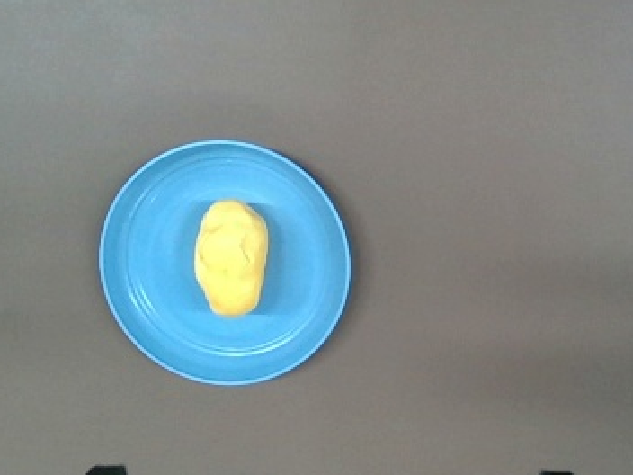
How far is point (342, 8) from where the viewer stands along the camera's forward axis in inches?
21.19

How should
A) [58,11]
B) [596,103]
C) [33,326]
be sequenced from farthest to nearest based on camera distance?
[33,326] → [58,11] → [596,103]

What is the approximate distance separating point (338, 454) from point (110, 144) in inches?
12.52

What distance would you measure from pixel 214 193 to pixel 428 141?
175 mm

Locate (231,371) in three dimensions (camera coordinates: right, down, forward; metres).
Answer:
(-0.068, 0.109, 0.576)

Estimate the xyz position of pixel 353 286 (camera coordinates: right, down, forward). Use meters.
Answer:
(0.031, 0.040, 0.571)

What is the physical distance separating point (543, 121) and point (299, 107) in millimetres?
194

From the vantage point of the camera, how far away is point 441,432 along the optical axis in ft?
1.91

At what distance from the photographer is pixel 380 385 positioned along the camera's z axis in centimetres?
58.2

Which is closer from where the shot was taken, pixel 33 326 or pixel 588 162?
pixel 588 162

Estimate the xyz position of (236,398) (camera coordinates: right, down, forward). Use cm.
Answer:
(-6.6, 13.6, 59.7)

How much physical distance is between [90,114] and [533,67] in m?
0.35

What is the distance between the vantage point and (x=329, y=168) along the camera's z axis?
22.01 inches

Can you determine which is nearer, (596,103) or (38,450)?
(596,103)

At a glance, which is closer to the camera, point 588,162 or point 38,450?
point 588,162

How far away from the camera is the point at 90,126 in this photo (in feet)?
1.88

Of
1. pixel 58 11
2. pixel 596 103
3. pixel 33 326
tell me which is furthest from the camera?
pixel 33 326

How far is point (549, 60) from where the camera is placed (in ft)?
1.73

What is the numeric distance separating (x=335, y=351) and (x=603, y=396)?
227 millimetres

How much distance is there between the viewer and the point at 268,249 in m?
0.56

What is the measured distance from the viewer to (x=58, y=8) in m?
0.56

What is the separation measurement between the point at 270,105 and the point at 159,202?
0.386 feet

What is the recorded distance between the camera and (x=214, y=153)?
21.82 inches
